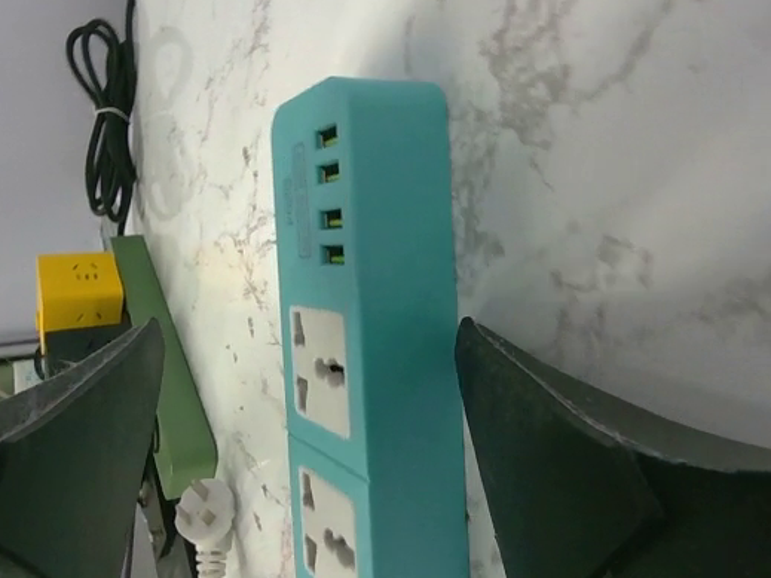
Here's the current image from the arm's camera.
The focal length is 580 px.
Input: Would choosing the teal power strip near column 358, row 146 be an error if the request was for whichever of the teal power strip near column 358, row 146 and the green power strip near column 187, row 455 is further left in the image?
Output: yes
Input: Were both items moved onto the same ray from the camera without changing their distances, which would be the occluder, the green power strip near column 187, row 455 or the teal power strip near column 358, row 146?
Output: the teal power strip
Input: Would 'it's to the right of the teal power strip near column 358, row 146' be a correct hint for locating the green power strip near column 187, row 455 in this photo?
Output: no
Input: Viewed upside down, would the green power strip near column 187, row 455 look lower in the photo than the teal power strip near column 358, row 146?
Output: no
